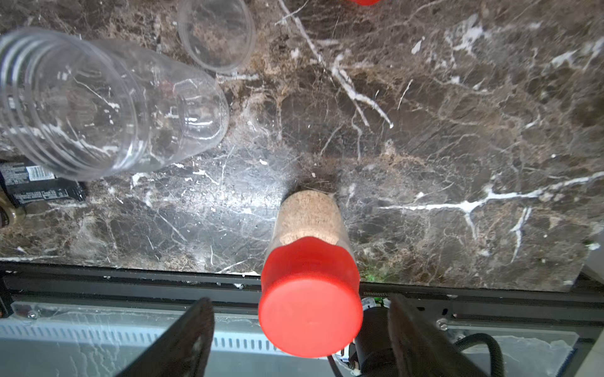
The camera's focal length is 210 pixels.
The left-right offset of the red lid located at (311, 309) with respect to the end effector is 0.005 metres to the right.
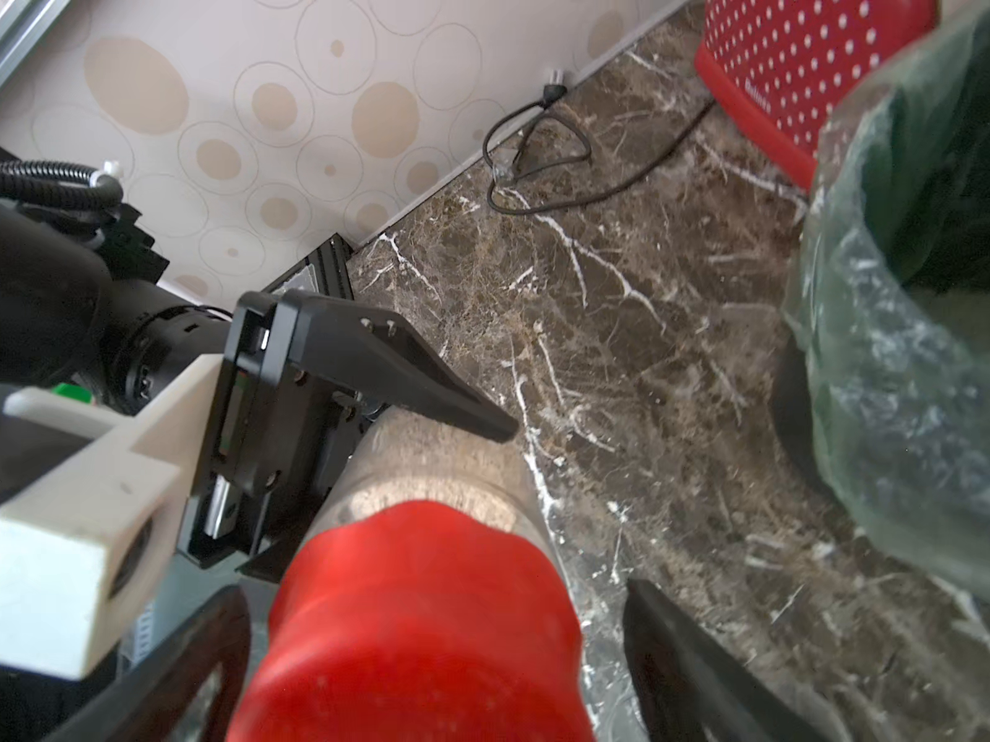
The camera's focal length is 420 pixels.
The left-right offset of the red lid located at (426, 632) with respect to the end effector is 0.002 metres to the left.
